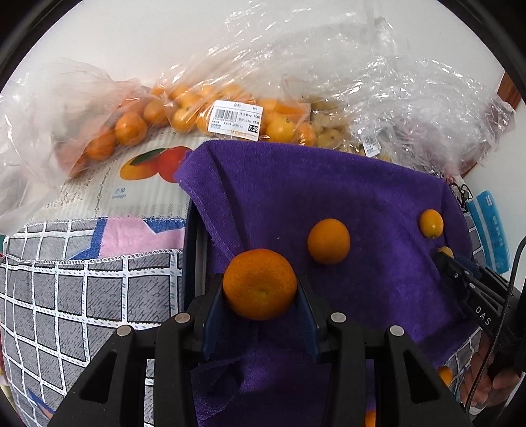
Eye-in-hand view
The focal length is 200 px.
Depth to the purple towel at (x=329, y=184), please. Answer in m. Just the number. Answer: 0.179
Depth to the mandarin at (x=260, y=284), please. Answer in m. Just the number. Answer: 0.094
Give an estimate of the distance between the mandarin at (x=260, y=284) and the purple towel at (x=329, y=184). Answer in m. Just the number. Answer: 0.127
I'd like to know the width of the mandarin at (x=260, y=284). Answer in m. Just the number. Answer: 0.037
